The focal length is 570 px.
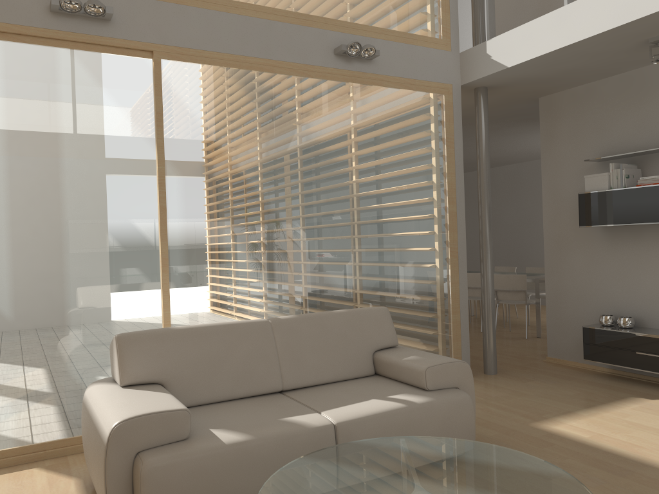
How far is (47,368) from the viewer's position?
359cm

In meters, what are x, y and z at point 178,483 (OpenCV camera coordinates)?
(-0.64, 1.00, 2.40)

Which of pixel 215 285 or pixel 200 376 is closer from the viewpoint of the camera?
pixel 200 376

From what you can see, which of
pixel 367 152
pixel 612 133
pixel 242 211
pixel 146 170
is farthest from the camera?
pixel 612 133

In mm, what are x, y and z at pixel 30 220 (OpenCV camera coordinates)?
(-1864, -167, 3558)

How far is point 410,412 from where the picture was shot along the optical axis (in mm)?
2999

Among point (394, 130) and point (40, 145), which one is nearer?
point (40, 145)

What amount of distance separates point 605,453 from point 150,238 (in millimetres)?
3162

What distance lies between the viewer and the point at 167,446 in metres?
2.51

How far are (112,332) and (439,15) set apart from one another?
3.86m

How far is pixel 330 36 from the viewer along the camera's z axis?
459 cm

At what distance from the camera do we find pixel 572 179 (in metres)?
5.54

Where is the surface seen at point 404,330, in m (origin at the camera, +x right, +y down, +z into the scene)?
(0.65, 0.72, 4.92)

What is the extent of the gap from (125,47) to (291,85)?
1234 millimetres

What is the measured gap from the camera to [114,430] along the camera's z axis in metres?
2.41

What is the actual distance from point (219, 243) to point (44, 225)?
1.14 m

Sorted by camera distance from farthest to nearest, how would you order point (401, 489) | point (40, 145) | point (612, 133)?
1. point (612, 133)
2. point (40, 145)
3. point (401, 489)

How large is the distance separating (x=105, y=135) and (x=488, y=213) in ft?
11.1

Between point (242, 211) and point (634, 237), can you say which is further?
point (634, 237)

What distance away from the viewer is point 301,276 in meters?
4.45

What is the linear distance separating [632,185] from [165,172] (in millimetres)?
3808

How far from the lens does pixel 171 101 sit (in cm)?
397

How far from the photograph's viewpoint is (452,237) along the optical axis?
5195 millimetres
